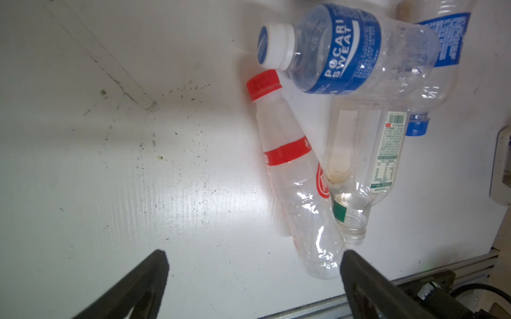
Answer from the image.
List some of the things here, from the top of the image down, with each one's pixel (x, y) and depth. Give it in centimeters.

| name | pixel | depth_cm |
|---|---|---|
| plastic bottle with blue label | [449, 19] | 16.5 |
| plastic bottle with blue label | [335, 49] | 12.7 |
| clear bottle without cap | [364, 145] | 17.7 |
| clear bottle with red cap | [297, 180] | 15.9 |

